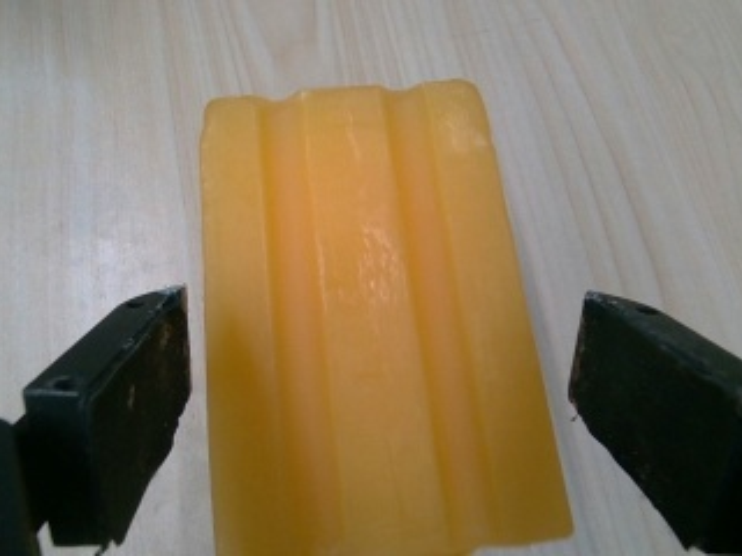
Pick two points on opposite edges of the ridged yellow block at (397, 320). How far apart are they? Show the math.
Real span ≈ 7.1 cm
Opposite edges: (206, 333), (526, 312)
Span in pixels = √((526 - 206)² + (333 - 312)²) = 321 px
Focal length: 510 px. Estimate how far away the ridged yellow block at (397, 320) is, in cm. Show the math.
Depth = focal length × real span / span in pixels = 510 × 7.1 / 321 = 11.3 cm
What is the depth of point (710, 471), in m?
0.066
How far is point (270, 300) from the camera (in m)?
0.112
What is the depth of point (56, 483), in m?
0.066
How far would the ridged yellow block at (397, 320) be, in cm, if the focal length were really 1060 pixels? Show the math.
Depth = focal length × real span / span in pixels = 1060 × 7.1 / 321 = 23.4 cm
